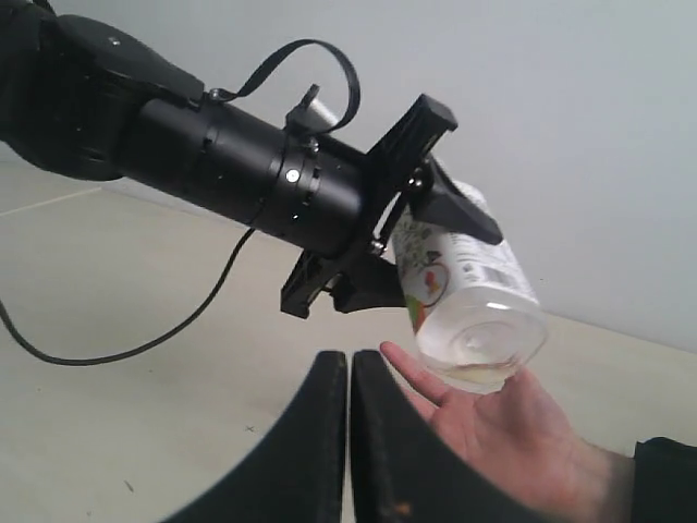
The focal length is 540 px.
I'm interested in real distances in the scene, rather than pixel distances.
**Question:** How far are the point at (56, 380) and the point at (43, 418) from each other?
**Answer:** Approx. 49 millimeters.

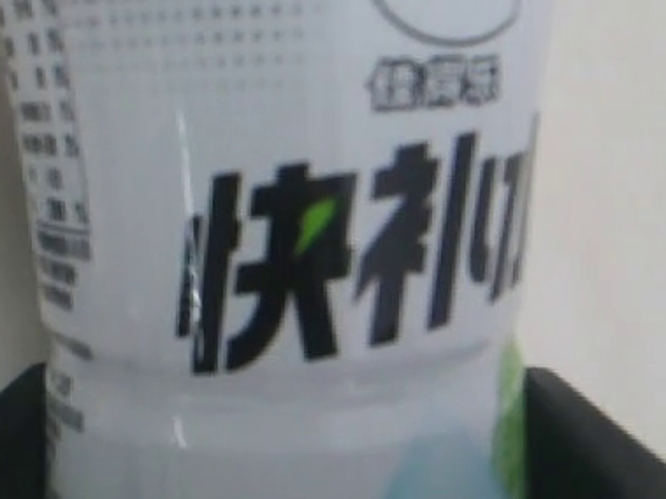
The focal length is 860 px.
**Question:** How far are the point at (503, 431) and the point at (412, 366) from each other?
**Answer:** Approx. 18 millimeters.

